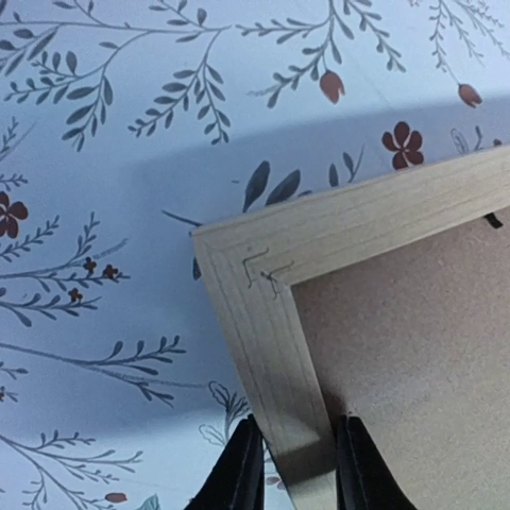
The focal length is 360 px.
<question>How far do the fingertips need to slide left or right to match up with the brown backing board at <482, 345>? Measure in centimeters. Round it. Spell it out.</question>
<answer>Six centimetres to the right.</answer>
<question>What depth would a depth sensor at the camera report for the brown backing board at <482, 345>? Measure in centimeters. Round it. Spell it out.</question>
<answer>Eleven centimetres.</answer>
